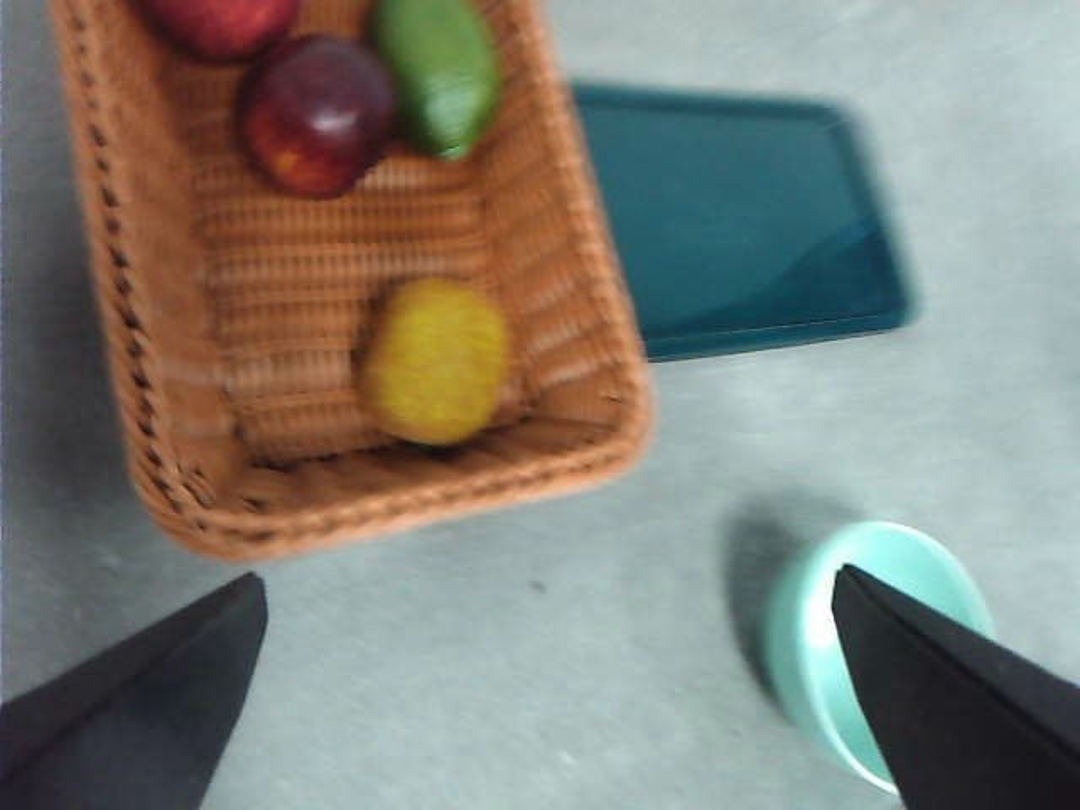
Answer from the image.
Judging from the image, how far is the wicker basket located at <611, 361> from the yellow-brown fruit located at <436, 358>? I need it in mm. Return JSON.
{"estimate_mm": 77}
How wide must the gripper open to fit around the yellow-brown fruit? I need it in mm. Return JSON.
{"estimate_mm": 61}
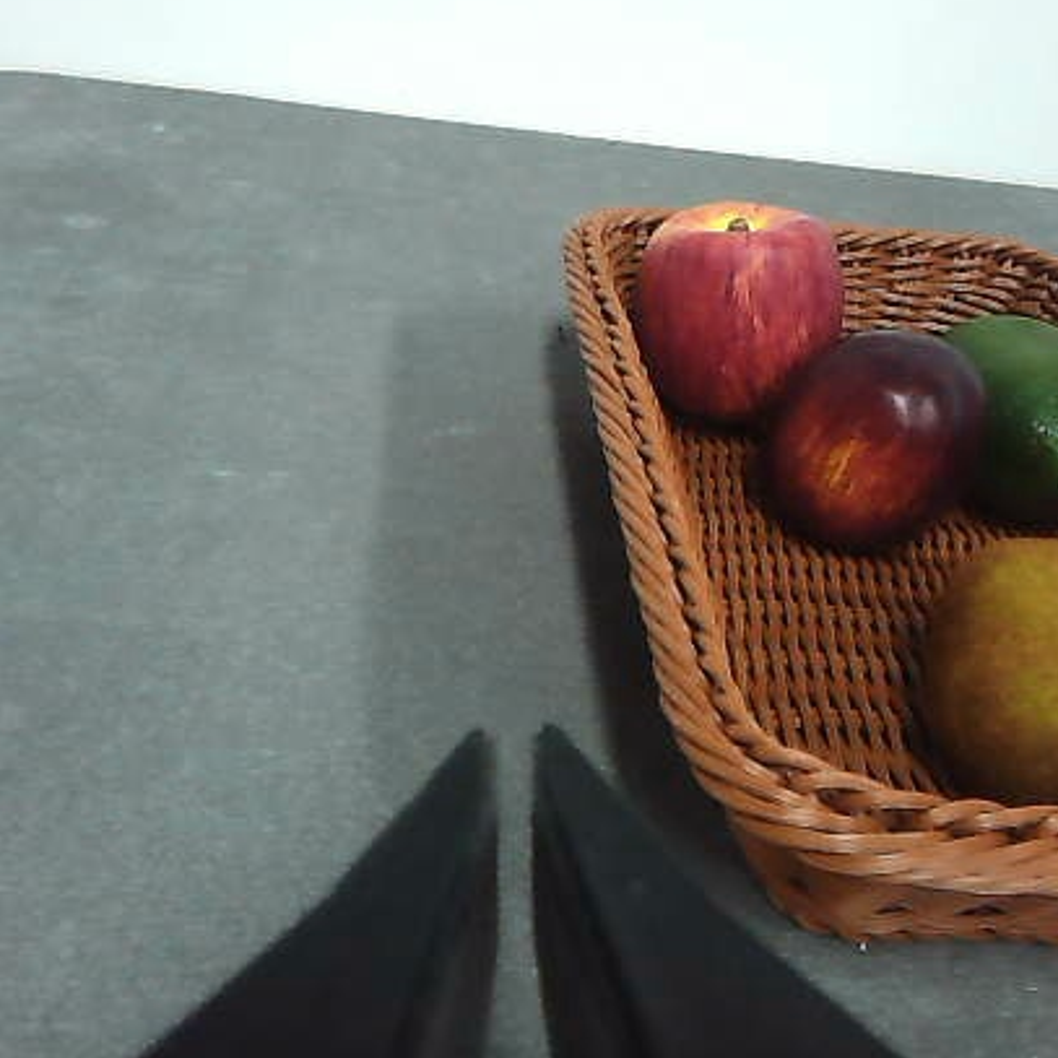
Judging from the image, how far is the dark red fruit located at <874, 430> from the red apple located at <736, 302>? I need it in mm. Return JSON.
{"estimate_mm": 66}
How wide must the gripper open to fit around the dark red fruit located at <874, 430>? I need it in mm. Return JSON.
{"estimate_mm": 56}
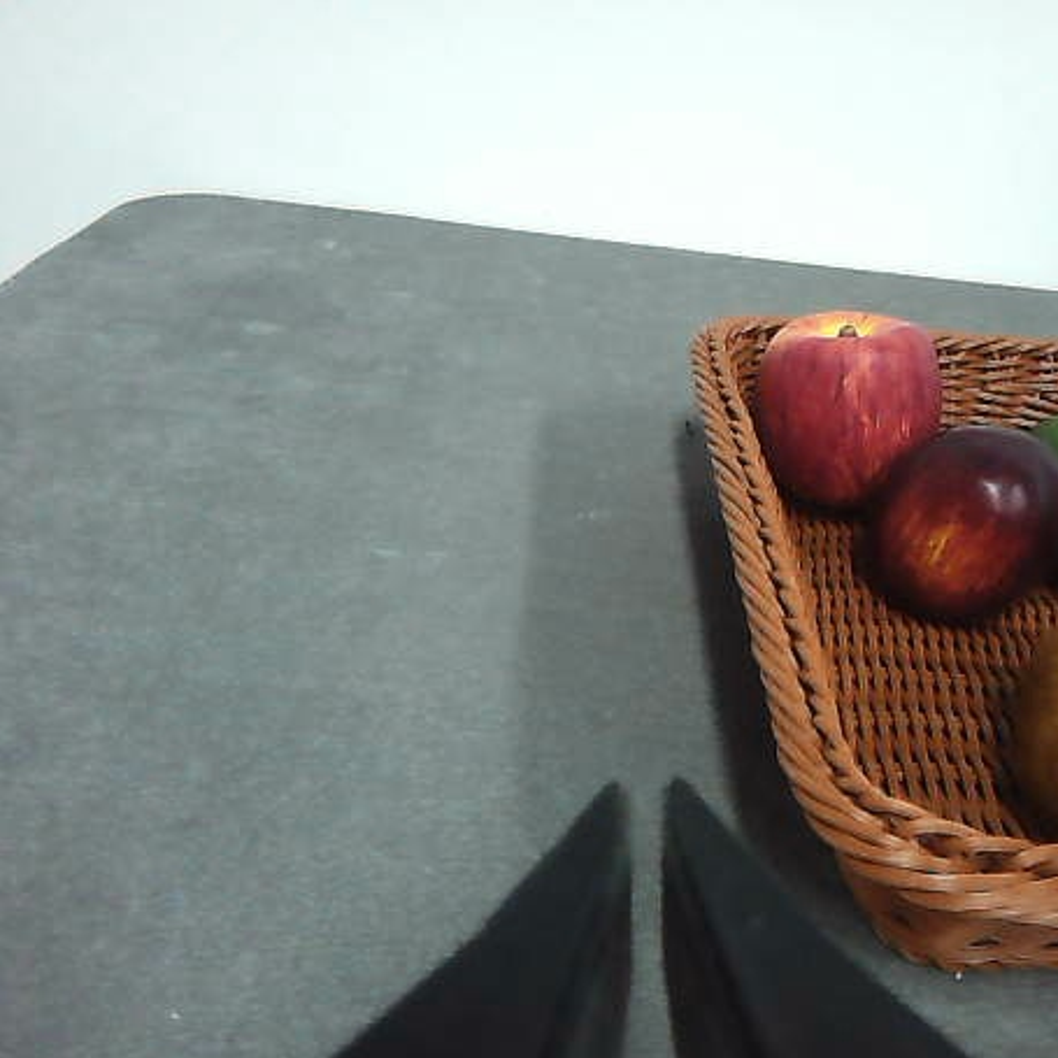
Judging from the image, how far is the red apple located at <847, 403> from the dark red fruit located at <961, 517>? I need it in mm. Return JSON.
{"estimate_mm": 65}
